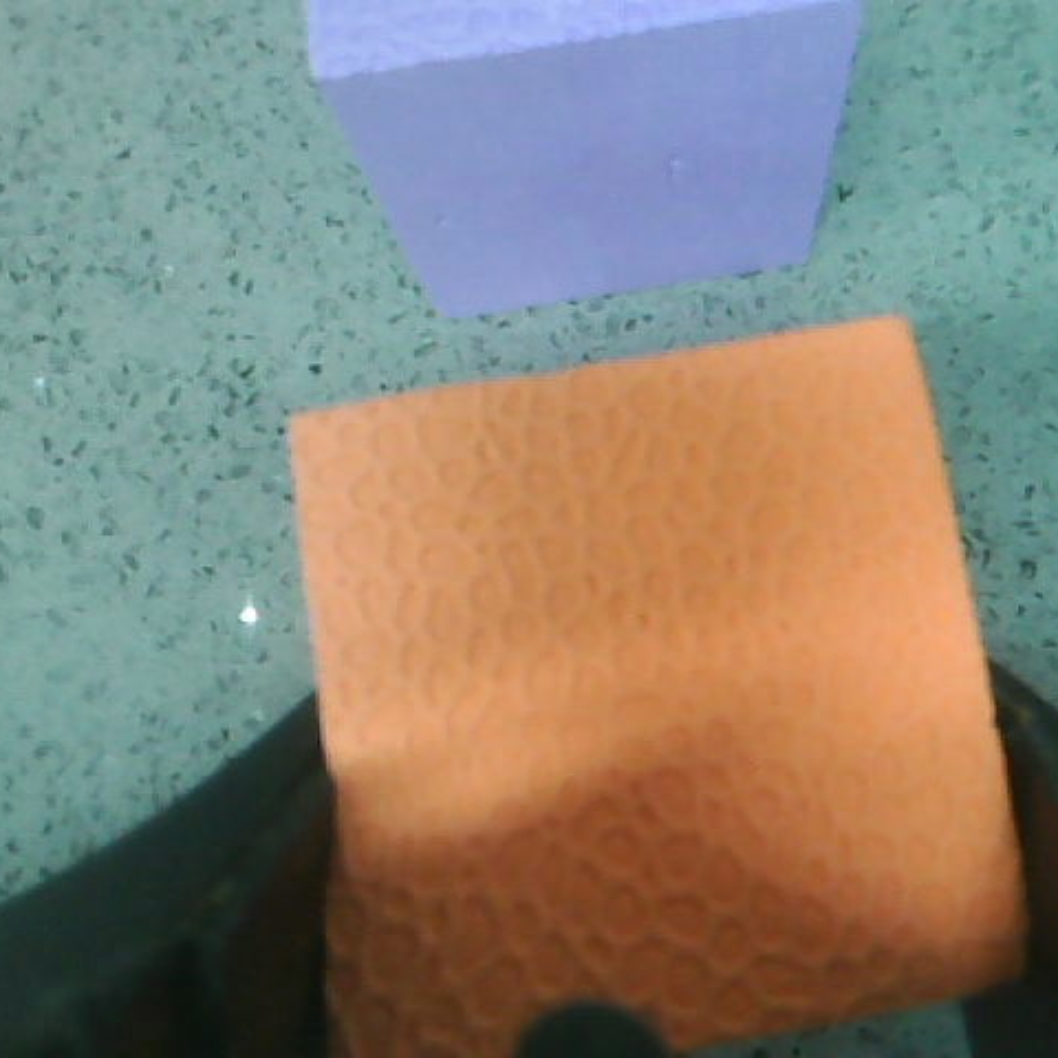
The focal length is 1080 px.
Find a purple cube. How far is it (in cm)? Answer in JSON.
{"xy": [556, 148], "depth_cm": 13.3}
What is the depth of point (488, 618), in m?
0.093
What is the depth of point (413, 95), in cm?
12.0
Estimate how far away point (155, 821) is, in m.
0.080
